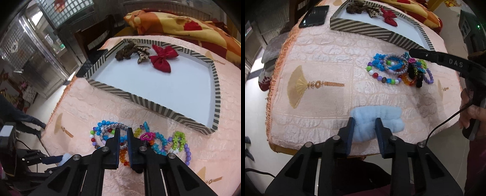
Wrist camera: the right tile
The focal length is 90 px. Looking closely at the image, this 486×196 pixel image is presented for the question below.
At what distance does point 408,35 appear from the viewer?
24.9 centimetres

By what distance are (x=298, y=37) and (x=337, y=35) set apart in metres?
0.10

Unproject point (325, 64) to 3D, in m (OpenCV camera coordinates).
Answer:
(-0.070, -0.061, 0.146)

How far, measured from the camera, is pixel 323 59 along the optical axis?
0.15 meters

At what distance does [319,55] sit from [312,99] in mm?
85

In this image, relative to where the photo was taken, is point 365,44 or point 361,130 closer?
point 361,130

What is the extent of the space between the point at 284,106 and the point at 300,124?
4.3cm

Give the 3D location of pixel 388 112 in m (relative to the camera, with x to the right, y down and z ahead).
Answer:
(0.036, 0.021, 0.134)

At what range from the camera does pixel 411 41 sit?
0.18 meters

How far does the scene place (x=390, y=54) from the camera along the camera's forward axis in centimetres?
17.8

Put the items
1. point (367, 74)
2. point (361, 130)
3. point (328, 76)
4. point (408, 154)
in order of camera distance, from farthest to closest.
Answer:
1. point (367, 74)
2. point (328, 76)
3. point (361, 130)
4. point (408, 154)

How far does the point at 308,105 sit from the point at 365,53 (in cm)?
14.2

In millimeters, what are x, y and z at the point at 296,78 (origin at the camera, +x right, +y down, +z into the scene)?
(-117, -34, 125)

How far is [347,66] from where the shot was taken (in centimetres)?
15.7

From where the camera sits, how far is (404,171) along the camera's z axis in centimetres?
4.2

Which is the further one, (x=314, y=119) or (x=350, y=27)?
(x=350, y=27)

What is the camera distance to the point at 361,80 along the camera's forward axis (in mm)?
157

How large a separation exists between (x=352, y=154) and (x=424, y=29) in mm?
625

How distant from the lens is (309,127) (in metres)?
0.12

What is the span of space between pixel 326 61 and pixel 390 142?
15.7cm

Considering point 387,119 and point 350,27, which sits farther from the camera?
point 350,27

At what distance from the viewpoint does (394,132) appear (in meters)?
0.13

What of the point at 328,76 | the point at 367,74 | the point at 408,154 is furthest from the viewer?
the point at 367,74
